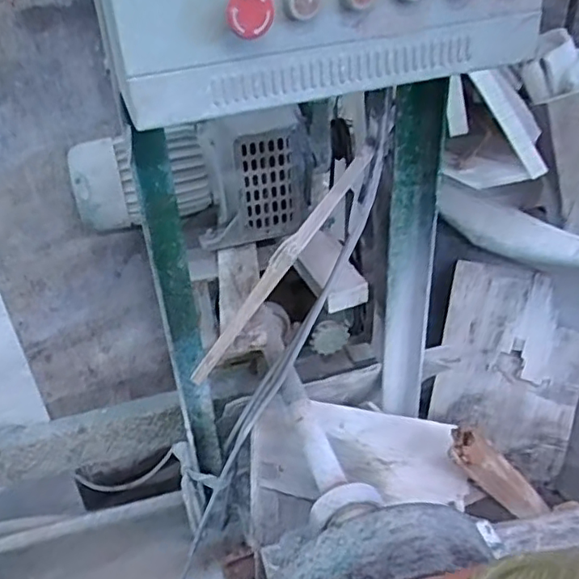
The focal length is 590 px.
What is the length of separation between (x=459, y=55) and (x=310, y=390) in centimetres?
64.3

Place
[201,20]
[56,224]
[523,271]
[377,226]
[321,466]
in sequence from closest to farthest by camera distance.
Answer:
[201,20] → [321,466] → [56,224] → [523,271] → [377,226]

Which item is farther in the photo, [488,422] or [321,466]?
[488,422]

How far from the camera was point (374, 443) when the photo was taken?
103.4 cm

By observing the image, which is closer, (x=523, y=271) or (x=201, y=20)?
(x=201, y=20)

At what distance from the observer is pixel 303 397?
38.43 inches

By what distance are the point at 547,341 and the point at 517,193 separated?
36.1 centimetres

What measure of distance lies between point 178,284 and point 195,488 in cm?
40.6

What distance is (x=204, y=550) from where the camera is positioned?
4.623 ft

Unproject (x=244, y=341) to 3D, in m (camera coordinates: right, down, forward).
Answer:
(-0.068, 0.079, 0.891)

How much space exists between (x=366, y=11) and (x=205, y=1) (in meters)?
0.139

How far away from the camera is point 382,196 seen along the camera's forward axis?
149.9cm

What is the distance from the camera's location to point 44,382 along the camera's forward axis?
4.147ft

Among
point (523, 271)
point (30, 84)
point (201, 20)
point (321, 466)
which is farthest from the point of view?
point (523, 271)

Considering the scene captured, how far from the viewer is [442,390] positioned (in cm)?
152.3

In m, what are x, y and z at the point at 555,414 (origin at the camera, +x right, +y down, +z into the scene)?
(0.614, 0.290, 1.430)

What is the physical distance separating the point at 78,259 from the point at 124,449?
0.393 meters

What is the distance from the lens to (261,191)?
1.006 m

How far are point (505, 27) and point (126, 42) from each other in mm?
357

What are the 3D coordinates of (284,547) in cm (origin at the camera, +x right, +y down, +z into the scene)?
(-0.8, 34.1, 78.7)

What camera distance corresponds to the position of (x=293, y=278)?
43.70 inches

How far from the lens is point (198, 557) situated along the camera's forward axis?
54.93 inches

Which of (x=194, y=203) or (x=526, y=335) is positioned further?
(x=526, y=335)
